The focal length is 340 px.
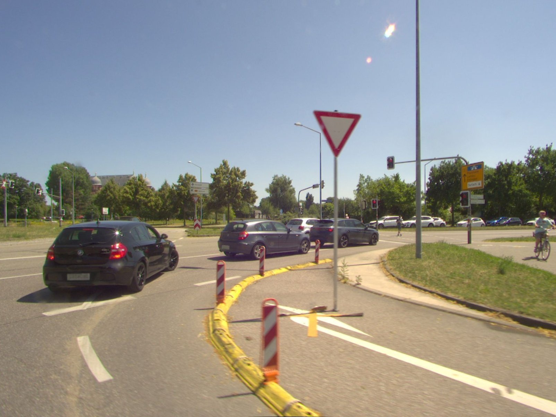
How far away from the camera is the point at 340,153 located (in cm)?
566

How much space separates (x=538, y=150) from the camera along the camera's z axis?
193 feet

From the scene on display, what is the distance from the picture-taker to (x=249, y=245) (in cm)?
1195

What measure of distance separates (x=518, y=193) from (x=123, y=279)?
218 feet

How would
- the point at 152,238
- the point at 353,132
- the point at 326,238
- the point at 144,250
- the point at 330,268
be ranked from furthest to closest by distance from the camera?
the point at 326,238
the point at 330,268
the point at 152,238
the point at 144,250
the point at 353,132

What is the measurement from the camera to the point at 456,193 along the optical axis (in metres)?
52.1

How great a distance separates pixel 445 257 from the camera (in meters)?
12.3

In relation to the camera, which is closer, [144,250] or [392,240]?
[144,250]

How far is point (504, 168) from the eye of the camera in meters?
55.6

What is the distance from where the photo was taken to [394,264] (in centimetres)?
994

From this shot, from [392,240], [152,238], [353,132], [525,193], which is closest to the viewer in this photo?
[353,132]

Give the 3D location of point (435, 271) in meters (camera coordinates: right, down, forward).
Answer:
(4.13, 1.58, 8.79)

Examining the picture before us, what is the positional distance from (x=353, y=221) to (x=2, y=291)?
174 ft

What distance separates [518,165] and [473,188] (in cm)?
5337

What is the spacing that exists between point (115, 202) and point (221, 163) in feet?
112

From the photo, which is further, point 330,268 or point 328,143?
point 330,268

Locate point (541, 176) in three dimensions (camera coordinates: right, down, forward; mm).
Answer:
(44319, -5189, 56169)

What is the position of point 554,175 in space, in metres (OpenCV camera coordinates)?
(46.57, -5.30, 56.12)

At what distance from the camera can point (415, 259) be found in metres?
11.3

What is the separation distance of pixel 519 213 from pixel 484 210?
919 cm

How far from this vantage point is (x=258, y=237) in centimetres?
1225

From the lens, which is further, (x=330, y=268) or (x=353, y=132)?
(x=330, y=268)

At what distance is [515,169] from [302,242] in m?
63.7
